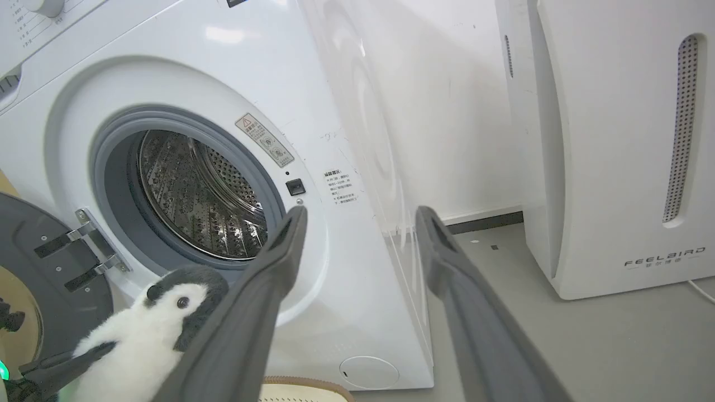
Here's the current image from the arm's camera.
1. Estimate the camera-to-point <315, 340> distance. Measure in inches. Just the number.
19.6
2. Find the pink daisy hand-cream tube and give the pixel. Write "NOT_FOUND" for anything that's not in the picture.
NOT_FOUND
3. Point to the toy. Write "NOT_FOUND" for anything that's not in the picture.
<144, 329>
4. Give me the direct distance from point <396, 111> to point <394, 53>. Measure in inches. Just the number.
6.1
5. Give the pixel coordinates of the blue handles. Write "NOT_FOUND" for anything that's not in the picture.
NOT_FOUND
